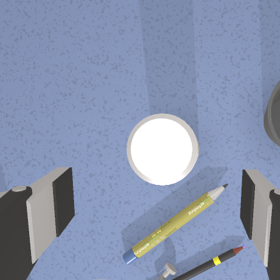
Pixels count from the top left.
How far is it from the fingertips to the marker located at x=172, y=225? 21.1 cm.
Report the distance the bolt located at x=168, y=271 lies ahead of the fingertips along the gripper's heading. 16.9 cm.
If you want to line up with the pen located at x=209, y=263, is it a left or a right move? Right.
how far up or down should you move the gripper, in its own frame, to line up on the bolt located at x=168, y=271? 15.7 cm down.
Along the gripper's forward direction, how far do the fingertips have left to the pen located at x=209, y=263? 17.4 cm.
